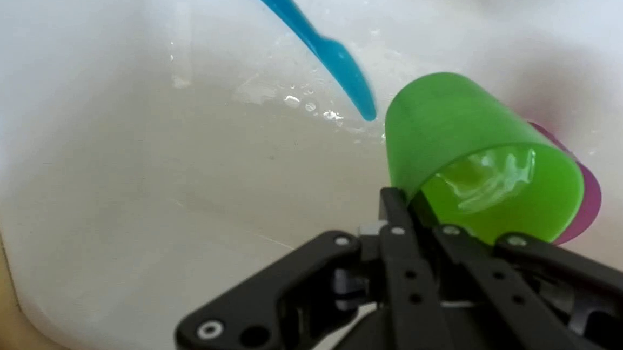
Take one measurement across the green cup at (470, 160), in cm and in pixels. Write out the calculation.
Real size ≈ 9.9 cm
Endpoints: (390, 102), (565, 230)
Apparent size = √((565 - 390)² + (230 - 102)²) = 217 px
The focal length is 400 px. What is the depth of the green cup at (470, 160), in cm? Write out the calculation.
Distance from the camera = focal length × real size / apparent size = 400 × 9.9 / 217 = 18.2 cm
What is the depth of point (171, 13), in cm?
34.0
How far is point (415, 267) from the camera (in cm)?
10.0
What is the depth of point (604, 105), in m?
0.303
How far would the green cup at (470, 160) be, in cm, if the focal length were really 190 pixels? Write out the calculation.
Distance from the camera = focal length × real size / apparent size = 190 × 9.9 / 217 = 8.7 cm
